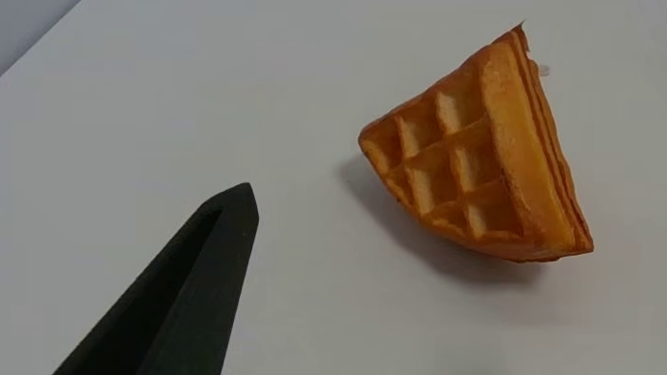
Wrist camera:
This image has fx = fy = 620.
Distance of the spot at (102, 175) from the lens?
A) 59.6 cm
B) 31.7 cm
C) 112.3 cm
B) 31.7 cm
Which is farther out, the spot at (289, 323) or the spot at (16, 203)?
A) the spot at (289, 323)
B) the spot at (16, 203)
B) the spot at (16, 203)
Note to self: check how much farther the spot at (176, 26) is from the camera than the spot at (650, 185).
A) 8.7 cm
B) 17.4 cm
B) 17.4 cm
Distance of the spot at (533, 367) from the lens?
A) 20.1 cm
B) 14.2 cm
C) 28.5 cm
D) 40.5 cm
A) 20.1 cm
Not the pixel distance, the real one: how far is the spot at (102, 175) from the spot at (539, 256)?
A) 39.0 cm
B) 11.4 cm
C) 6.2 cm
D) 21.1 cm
D) 21.1 cm
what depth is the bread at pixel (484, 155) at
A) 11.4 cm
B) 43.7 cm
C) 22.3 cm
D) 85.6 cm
C) 22.3 cm
